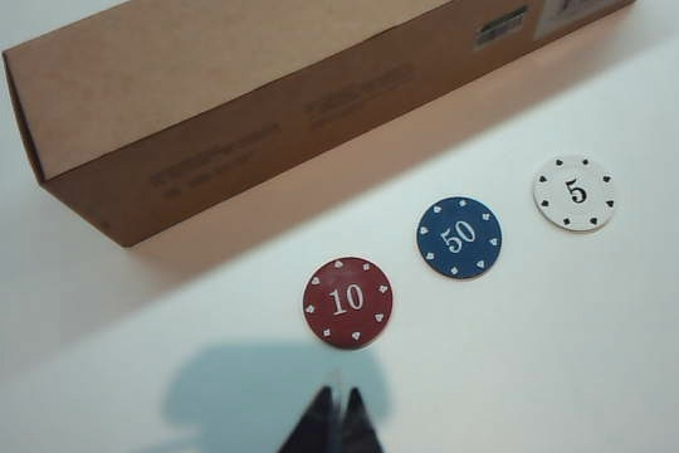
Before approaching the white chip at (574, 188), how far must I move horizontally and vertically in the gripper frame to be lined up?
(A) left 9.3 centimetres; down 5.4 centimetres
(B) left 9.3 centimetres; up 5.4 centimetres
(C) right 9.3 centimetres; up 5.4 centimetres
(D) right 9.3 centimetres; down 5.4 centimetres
(D)
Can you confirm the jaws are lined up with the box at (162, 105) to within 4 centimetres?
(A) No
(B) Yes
(A)
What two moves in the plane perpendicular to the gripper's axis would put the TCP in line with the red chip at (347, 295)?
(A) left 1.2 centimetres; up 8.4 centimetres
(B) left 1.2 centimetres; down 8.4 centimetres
(B)
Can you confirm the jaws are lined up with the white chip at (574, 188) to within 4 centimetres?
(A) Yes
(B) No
(B)
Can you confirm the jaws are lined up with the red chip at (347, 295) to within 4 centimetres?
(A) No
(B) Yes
(A)
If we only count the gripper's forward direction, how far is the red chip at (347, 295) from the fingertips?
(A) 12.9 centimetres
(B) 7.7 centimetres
(A)
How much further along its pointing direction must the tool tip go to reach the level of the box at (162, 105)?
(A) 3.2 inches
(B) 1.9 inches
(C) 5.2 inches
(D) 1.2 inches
(C)
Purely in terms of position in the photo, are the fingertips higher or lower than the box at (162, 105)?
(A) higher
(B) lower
(B)
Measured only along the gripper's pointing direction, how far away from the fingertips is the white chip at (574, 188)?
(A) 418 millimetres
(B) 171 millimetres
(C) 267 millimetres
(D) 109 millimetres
(B)
